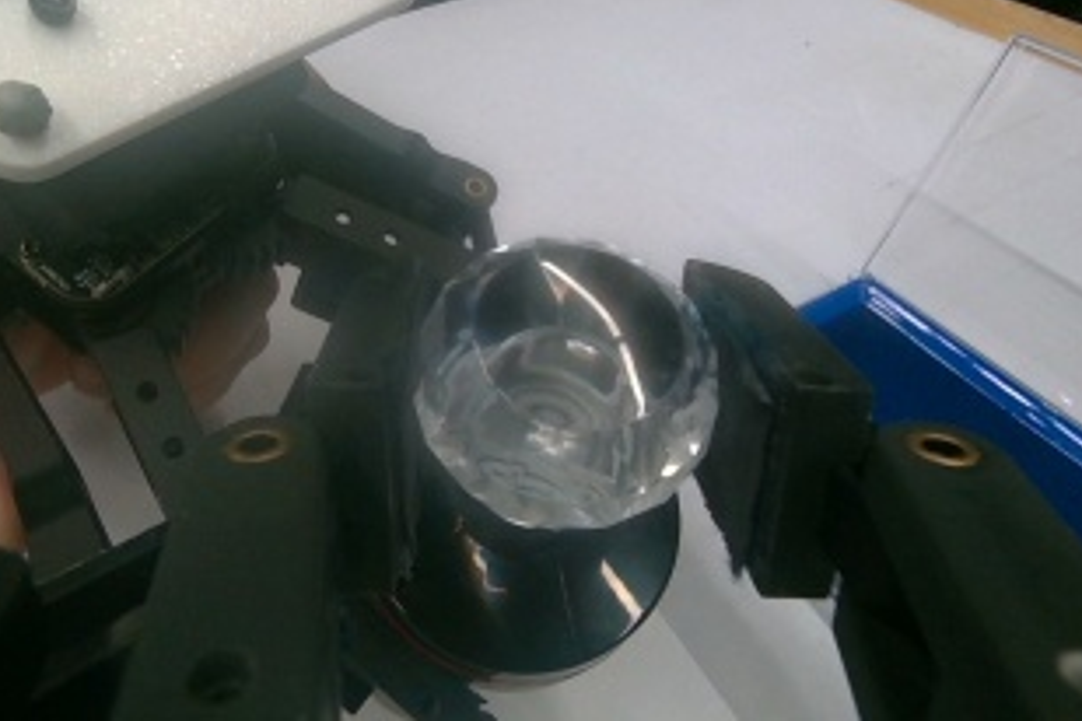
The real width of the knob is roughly 0.034 meters.
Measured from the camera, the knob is 0.085 meters away.
